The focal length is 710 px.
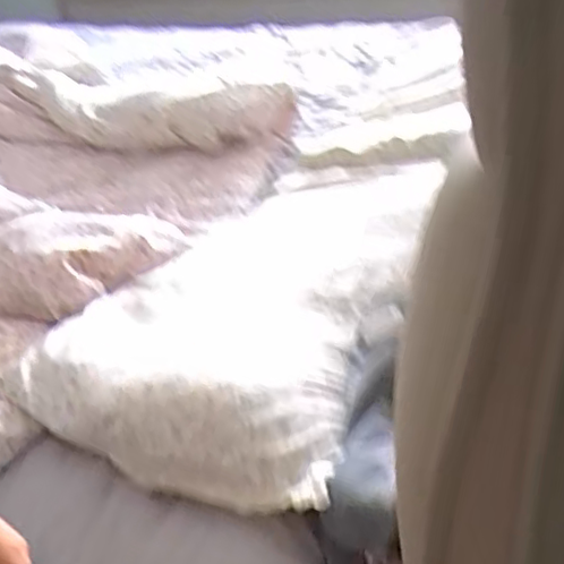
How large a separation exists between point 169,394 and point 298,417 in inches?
5.09

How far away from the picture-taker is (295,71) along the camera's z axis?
77.32 inches

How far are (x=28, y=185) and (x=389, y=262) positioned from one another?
35.47 inches

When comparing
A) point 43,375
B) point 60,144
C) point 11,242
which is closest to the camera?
point 43,375

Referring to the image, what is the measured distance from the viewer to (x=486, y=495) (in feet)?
1.625

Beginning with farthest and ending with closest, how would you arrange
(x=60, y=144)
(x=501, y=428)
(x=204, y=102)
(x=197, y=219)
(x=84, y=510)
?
1. (x=60, y=144)
2. (x=204, y=102)
3. (x=197, y=219)
4. (x=84, y=510)
5. (x=501, y=428)

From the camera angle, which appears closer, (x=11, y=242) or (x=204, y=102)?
(x=11, y=242)

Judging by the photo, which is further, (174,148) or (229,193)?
(174,148)

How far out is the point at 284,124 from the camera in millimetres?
1453

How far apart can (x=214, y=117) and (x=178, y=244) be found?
1.179 ft

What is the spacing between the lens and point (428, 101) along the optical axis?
55.67 inches

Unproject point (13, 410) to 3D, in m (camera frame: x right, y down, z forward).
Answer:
(-0.303, 0.145, 0.808)

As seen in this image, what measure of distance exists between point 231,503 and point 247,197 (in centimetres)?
71.6

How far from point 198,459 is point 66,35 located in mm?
2106

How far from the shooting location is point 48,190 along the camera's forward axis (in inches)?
55.08

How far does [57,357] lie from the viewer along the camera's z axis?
81.7 cm

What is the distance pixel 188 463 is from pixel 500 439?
1.035ft

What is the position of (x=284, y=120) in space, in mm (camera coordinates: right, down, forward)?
(6, -328, 1440)

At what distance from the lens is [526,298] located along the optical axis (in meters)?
0.380

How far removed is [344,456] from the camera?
0.652 metres

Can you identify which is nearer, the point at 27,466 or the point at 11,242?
the point at 27,466

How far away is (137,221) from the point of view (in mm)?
1088

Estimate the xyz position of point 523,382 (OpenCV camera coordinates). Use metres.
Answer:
(0.146, 0.060, 0.428)
